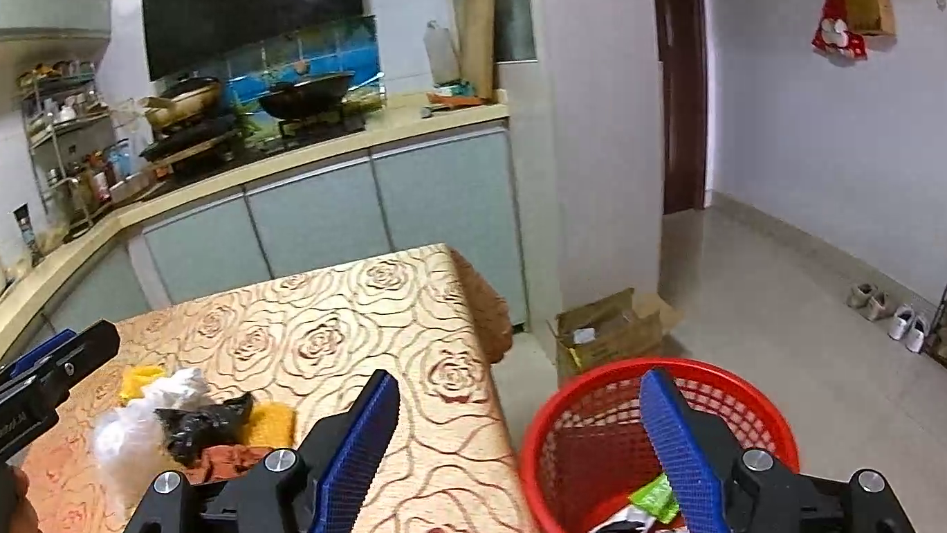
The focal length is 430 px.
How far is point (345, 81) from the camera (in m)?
1.12
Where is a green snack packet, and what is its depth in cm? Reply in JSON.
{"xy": [656, 498], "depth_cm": 35.4}
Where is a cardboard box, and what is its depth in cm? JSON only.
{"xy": [633, 322], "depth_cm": 106.3}
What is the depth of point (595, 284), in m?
1.15
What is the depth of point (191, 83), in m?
0.94
